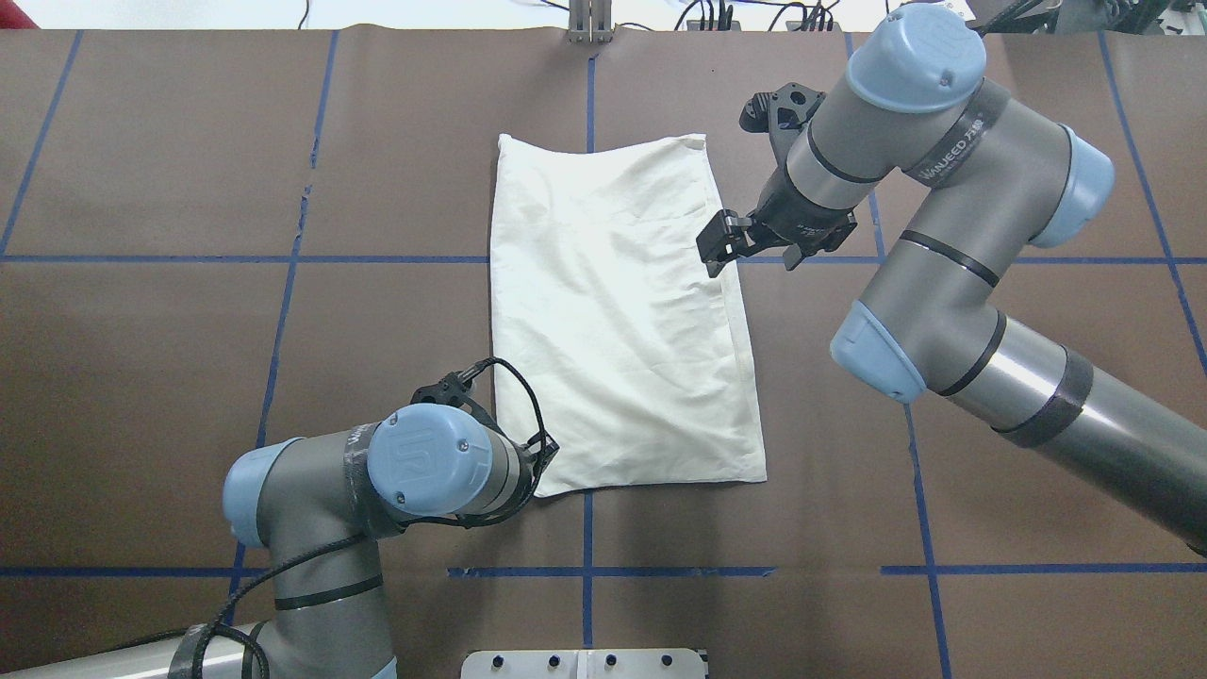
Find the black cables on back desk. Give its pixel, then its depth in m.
(710, 11), 1.138 m
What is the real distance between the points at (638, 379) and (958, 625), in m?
0.455
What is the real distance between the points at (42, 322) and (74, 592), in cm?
35.3
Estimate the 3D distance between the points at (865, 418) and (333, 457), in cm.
62.5
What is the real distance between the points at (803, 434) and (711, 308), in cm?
19.6
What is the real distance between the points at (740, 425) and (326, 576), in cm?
50.6
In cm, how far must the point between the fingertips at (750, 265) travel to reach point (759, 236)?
9.2
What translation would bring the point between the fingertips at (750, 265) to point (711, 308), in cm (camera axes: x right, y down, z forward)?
-2.0, 4.1, 14.2
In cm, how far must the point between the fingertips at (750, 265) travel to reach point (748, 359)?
16.0
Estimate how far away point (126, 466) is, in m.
0.791
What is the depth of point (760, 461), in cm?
79.8
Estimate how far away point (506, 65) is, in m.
1.021
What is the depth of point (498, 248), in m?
0.883
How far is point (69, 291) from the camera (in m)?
0.868
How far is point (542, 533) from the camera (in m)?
0.770
